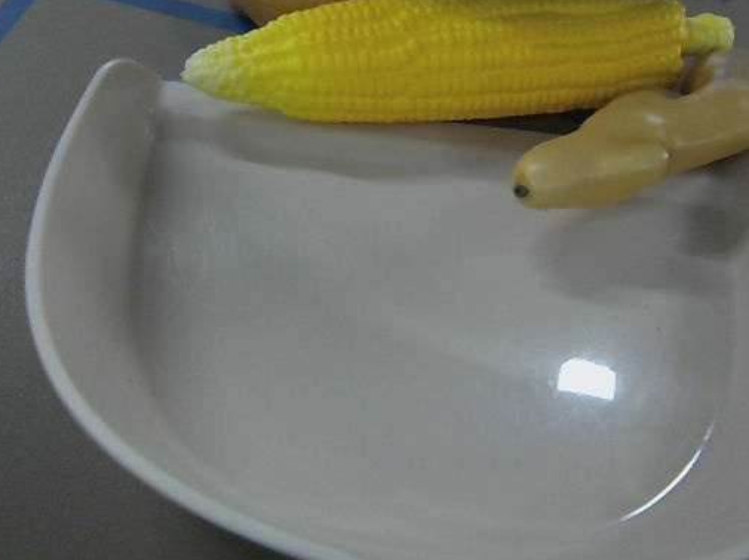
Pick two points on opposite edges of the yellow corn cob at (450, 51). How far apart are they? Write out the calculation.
Actual size ≈ 20.7 cm
Endpoints: (184, 70), (731, 33)
Apparent size = √((731 − 184)² + (70 − 33)²) = 548 px
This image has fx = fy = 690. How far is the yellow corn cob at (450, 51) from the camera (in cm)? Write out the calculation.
Depth = focal length × actual size ÷ apparent size = 690 × 20.7 ÷ 548 = 26.1 cm
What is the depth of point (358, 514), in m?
0.184
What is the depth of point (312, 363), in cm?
20.5
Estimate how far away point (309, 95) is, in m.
0.231
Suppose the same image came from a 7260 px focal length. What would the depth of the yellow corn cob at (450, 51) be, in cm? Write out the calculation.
Depth = focal length × actual size ÷ apparent size = 7260 × 20.7 ÷ 548 = 274.2 cm
